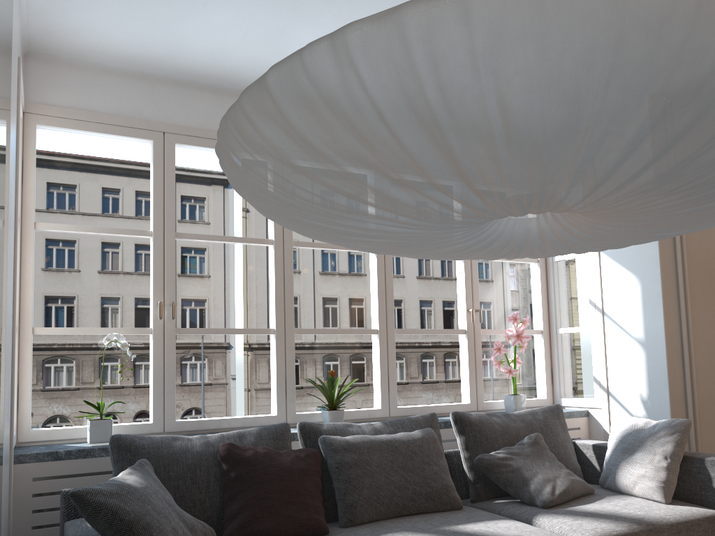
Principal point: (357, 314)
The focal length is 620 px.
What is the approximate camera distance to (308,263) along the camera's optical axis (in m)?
54.6

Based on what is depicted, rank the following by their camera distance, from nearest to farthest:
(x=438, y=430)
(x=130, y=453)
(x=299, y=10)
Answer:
(x=130, y=453)
(x=299, y=10)
(x=438, y=430)

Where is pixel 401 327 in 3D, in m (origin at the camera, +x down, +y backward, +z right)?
(1.14, -53.23, 3.76)

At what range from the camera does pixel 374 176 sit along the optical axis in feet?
3.68

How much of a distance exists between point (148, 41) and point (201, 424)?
199cm

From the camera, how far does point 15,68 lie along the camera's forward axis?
2462 mm

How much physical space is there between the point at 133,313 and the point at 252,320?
439 inches

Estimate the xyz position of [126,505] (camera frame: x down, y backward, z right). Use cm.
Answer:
(68, -219, -82)

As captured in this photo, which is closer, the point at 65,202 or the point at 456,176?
the point at 456,176

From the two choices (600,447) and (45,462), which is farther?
(600,447)

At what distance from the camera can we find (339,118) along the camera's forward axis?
994mm

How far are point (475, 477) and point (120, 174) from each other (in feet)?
194

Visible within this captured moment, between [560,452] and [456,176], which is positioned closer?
[456,176]

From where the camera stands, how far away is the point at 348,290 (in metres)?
54.1

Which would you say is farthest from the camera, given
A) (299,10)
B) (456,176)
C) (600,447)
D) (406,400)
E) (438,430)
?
(406,400)

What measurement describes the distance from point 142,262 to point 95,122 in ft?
185

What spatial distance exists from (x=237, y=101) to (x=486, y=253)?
86cm

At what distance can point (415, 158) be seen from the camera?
103 centimetres

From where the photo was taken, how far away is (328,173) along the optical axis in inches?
45.0

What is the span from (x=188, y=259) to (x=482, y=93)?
5820cm

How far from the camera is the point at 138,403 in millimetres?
54982

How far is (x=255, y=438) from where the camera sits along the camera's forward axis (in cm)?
288

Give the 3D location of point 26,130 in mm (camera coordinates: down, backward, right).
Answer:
(-929, -3112, -1670)
